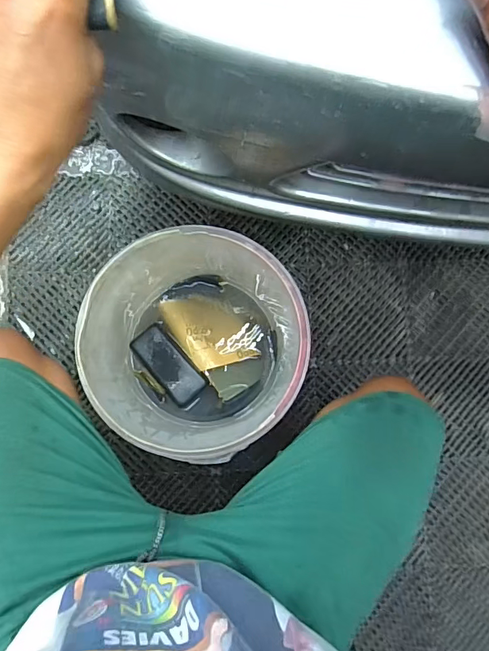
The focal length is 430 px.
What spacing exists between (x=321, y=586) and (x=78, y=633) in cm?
26.7

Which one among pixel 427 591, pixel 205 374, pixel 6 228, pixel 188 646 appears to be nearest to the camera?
pixel 6 228

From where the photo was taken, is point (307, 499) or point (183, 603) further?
point (307, 499)

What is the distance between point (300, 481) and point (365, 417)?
0.372ft

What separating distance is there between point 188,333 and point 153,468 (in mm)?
278

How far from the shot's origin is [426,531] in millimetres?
845

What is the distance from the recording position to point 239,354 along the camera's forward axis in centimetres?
76.4

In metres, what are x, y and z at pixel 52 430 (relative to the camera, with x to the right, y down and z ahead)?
(-0.230, 0.126, 0.517)

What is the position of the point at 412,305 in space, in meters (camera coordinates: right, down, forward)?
(0.348, -0.042, 0.890)

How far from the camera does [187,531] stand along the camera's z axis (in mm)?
503

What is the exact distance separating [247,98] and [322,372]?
630mm

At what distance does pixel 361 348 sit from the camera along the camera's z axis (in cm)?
87.6

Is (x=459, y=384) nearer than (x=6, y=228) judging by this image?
No

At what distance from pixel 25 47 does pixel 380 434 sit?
508 mm

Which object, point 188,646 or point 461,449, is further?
point 461,449

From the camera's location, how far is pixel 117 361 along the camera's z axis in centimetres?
68.4

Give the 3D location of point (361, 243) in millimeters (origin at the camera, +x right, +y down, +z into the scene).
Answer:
(247, -173, 905)

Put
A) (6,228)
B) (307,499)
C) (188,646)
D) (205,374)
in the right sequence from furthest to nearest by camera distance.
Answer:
(205,374), (307,499), (188,646), (6,228)

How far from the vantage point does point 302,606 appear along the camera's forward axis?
47.4 cm

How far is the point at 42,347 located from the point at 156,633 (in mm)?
635

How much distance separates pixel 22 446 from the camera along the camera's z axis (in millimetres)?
492

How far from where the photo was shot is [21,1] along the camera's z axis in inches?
8.41

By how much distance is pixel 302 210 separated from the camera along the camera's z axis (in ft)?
1.907
